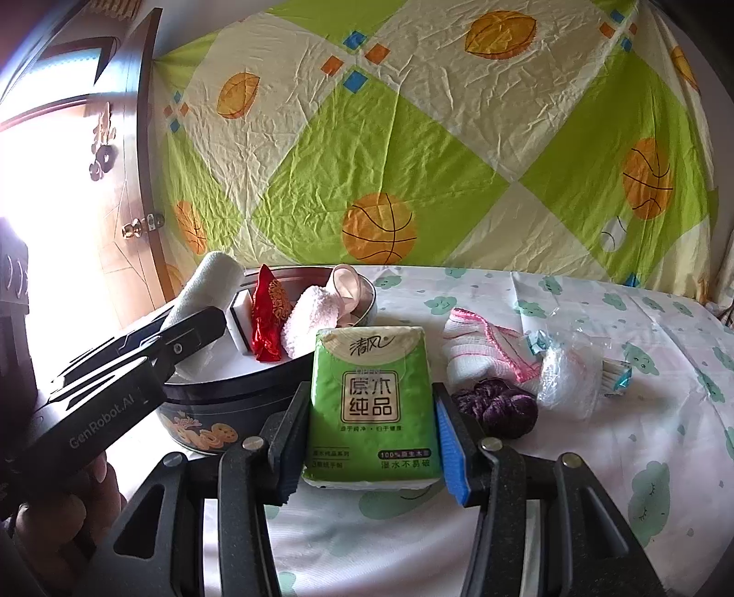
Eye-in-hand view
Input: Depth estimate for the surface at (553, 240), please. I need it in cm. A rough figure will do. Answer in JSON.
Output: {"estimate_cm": 42}
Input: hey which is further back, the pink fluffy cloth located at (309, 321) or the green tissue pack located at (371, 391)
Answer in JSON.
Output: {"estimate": "pink fluffy cloth"}
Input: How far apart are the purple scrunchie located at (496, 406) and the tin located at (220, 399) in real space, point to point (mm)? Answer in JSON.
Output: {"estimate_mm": 175}
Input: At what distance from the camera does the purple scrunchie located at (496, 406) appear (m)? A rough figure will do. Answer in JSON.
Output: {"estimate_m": 0.16}
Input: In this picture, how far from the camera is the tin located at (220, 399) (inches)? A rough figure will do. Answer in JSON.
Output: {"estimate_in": 6}
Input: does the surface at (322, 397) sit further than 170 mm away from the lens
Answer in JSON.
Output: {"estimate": false}
